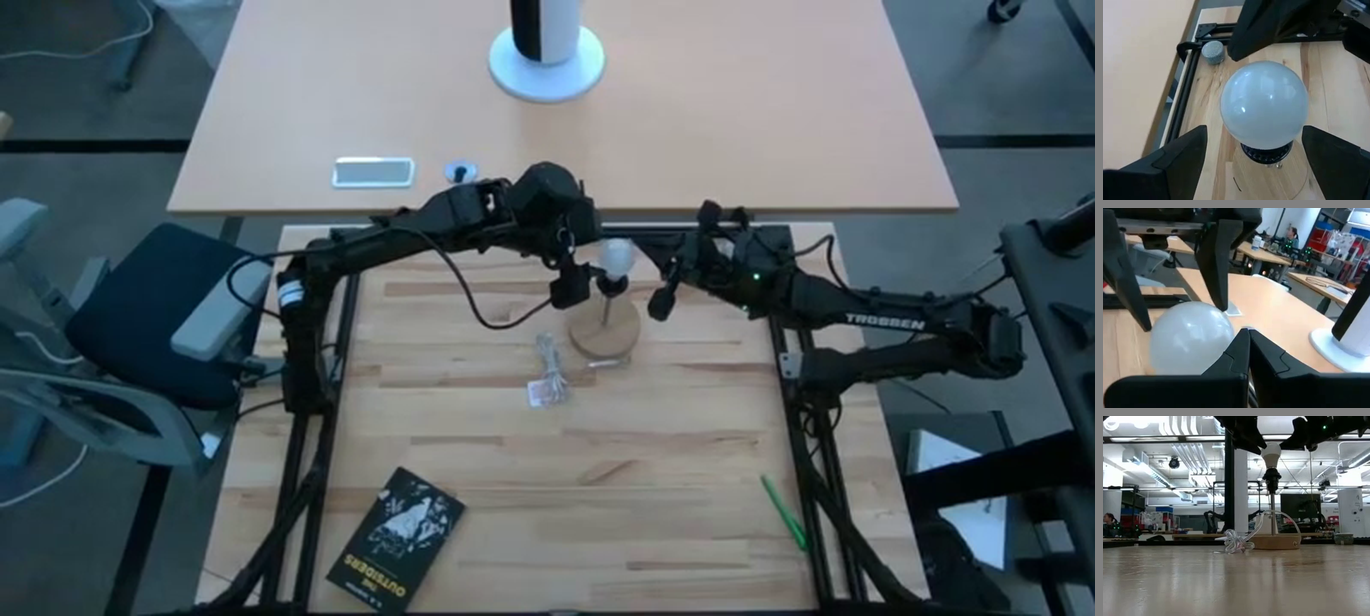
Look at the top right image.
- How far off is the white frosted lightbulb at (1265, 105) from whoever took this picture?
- Around 0.105m.
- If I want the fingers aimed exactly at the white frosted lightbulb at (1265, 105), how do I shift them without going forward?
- Right 0.005m / up 0.017m.
